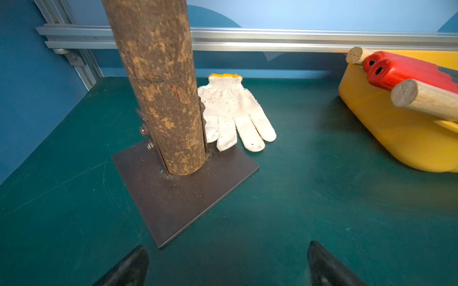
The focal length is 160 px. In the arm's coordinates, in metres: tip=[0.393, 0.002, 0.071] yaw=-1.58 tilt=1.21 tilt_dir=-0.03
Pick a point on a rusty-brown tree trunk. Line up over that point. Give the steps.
Rusty-brown tree trunk: at (158, 86)
Where the gripper would land: (223, 267)
Gap right in the picture ~ -0.049 m
Gap up in the picture ~ 0.083 m
Picture right, in the arm's axes = (cos(yaw), sin(yaw)) = (cos(-1.58), sin(-1.58)) = (-0.009, -1.000)
Picture up, in the arm's axes = (-sin(yaw), cos(yaw)) = (1.000, -0.009)
Move = gap right * picture right + gap up * picture up = -0.049 * (-0.009, -1.000) + 0.083 * (1.000, -0.009) = (0.083, 0.048) m
New position = tip + move = (0.393, 0.002) + (0.083, 0.048) = (0.476, 0.050) m
Distance to move = sqrt(0.083**2 + 0.048**2) = 0.096 m
Lined up before the move (within 0.02 m)? 0.096 >= 0.02, so no
